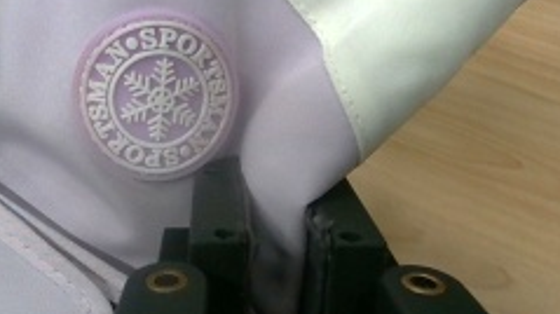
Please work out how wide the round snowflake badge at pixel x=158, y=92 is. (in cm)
3 cm
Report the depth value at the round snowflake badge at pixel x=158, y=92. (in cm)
9 cm
